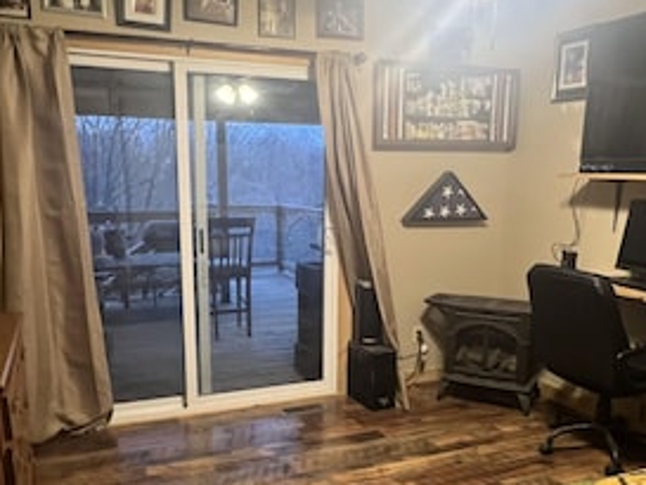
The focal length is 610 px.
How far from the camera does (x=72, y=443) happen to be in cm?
311

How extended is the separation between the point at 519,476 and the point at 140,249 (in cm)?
248

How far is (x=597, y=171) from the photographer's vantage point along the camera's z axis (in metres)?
3.29

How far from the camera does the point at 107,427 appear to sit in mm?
3316

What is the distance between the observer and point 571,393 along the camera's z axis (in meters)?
3.70

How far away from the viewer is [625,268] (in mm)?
3219

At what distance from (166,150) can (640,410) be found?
117 inches

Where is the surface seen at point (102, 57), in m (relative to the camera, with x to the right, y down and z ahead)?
(-1.13, -0.92, 3.25)

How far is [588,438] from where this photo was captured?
3.23 meters

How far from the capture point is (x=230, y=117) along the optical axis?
3.59 metres

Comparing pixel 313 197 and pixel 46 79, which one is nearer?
pixel 46 79

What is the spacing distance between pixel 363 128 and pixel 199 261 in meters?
1.26

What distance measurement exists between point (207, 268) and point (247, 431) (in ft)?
3.15

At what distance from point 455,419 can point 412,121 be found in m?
1.84

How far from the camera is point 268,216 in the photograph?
13.1ft

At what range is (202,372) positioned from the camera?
3.60 metres

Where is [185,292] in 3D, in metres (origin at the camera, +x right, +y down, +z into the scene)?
(-0.79, 0.30, 3.50)

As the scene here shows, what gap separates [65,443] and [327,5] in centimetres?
280

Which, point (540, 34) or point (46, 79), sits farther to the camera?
point (540, 34)

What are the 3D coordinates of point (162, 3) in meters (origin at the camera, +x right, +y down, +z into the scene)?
(-0.83, -1.21, 3.28)

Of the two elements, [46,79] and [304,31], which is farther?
[304,31]
